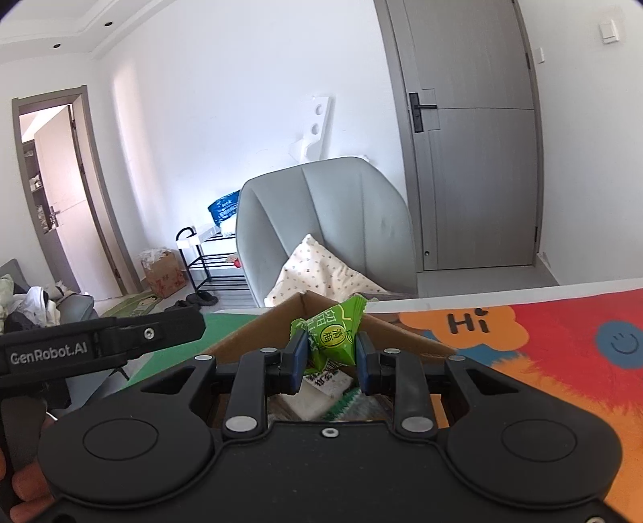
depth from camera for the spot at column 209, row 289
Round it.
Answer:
~222 centimetres.
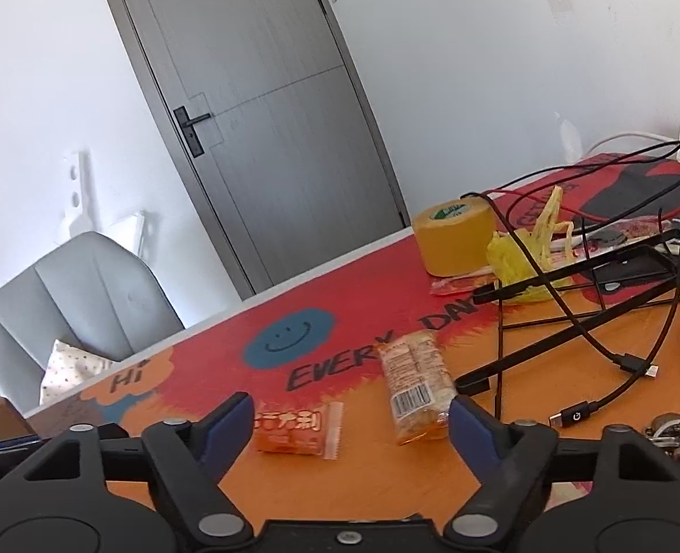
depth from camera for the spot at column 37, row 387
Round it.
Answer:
~76 centimetres.
